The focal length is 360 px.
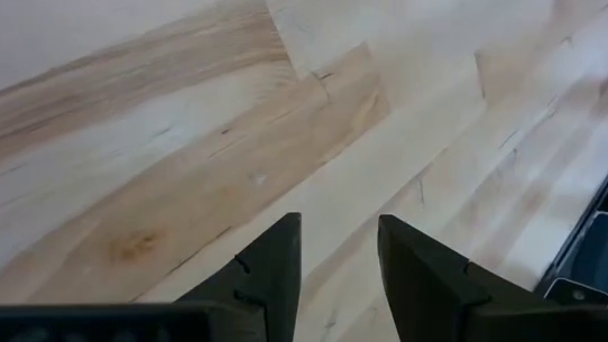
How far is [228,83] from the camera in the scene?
153 mm

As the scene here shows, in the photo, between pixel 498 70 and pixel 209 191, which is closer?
pixel 209 191

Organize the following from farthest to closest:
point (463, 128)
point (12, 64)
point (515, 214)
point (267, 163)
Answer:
point (515, 214) → point (463, 128) → point (267, 163) → point (12, 64)

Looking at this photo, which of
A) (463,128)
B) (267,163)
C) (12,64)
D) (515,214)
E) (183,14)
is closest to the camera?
(12,64)

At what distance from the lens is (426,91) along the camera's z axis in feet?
0.733

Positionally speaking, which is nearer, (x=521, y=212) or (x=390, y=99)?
(x=390, y=99)

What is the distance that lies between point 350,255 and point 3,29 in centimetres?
17.3

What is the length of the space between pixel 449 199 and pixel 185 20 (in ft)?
0.642

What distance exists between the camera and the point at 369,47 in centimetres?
19.4

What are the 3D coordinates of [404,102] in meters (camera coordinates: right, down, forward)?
(0.059, -0.040, 0.213)

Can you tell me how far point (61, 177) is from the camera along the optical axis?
0.406ft

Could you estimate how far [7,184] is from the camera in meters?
0.116

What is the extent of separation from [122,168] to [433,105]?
18.1cm

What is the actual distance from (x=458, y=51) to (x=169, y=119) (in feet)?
0.626

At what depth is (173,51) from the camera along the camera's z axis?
140 millimetres

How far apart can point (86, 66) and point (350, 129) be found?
12.1cm

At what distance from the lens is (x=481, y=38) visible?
0.824ft

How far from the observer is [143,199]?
0.139 m

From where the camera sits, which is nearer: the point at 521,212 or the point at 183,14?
the point at 183,14

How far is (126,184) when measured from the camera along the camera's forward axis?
0.135 meters

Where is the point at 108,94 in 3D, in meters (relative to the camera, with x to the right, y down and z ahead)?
(-0.069, -0.027, 0.129)

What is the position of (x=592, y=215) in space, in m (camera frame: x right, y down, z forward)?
(0.321, 0.050, 0.395)
